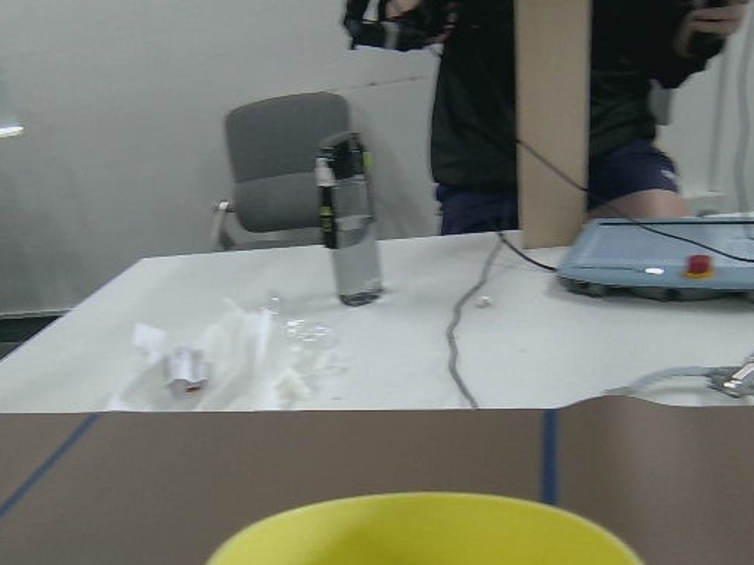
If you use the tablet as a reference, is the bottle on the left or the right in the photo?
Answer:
Left
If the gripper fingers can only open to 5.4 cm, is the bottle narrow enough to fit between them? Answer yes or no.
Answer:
No
